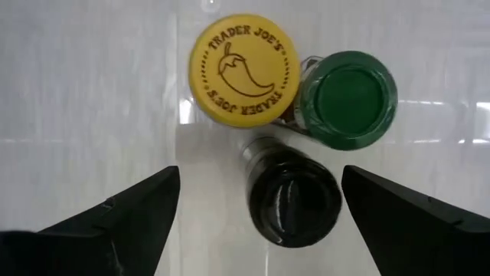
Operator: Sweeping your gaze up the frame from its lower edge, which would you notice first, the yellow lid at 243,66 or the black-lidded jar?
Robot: the black-lidded jar
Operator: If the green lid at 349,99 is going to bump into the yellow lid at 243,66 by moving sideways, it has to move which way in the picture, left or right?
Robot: left
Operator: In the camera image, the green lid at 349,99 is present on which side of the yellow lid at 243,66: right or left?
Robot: right
